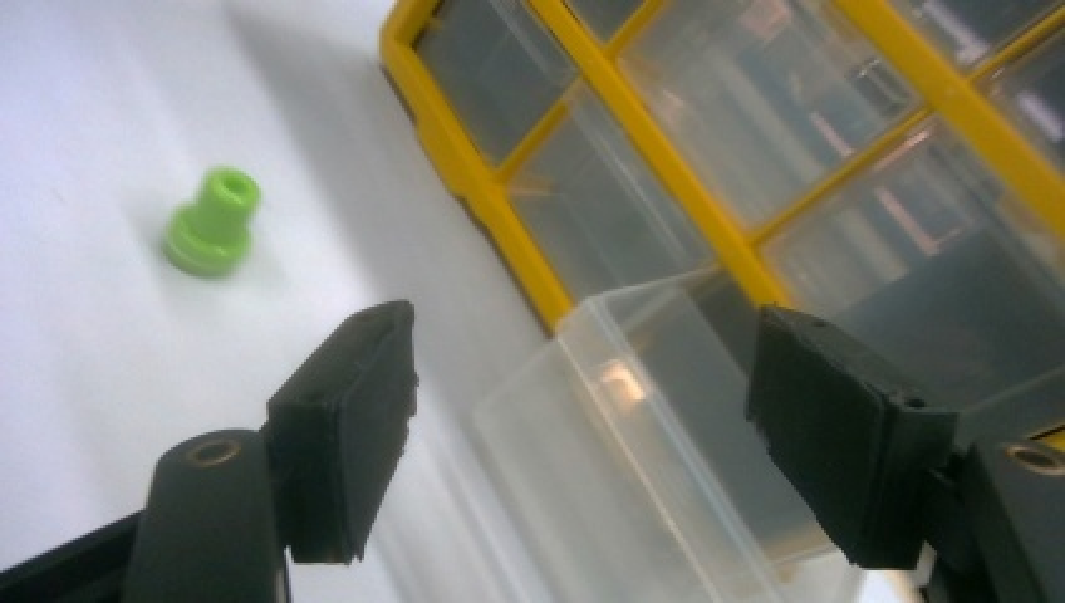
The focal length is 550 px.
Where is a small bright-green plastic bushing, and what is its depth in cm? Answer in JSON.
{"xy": [209, 237], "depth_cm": 18.7}
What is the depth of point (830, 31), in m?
0.213
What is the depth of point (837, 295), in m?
0.230
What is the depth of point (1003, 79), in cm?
19.4
